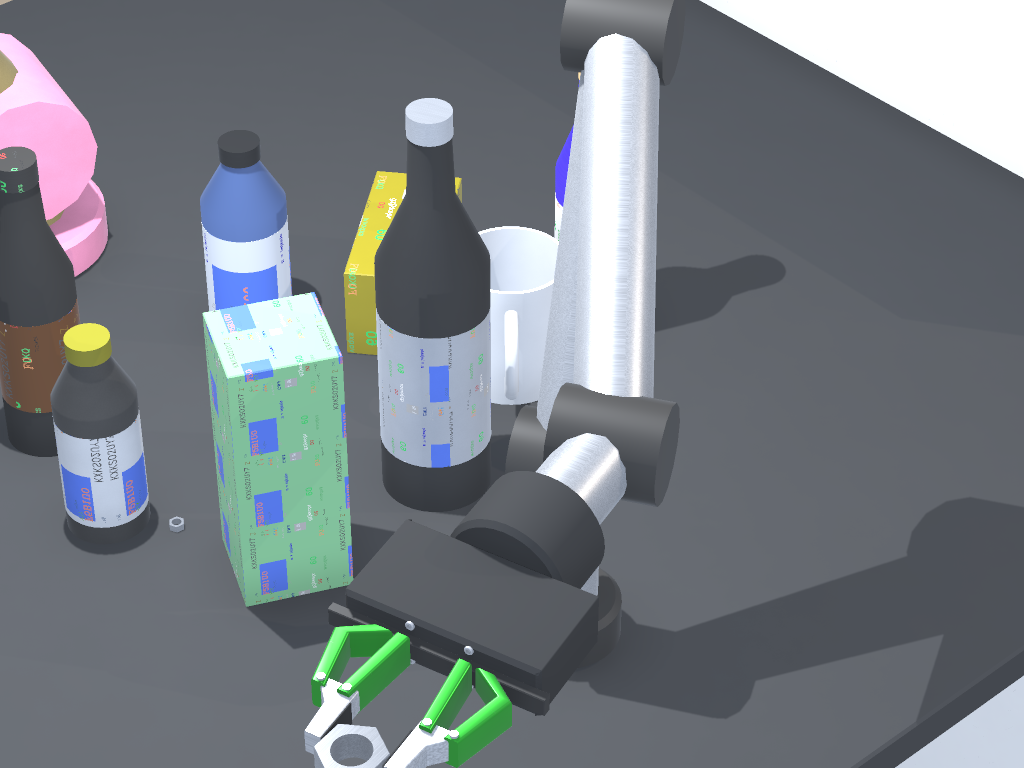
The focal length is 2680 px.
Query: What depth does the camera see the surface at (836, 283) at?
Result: 2.05 m
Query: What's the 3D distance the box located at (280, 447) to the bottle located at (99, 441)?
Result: 0.14 m
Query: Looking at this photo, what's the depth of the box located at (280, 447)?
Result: 1.69 m
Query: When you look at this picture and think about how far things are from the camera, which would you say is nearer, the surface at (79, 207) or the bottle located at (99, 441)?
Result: The bottle located at (99, 441)
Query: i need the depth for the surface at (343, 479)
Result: 1.72 m
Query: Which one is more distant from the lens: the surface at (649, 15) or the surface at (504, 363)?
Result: The surface at (504, 363)
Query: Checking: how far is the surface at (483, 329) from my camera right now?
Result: 1.77 m
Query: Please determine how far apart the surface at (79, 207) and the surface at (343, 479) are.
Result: 0.45 m
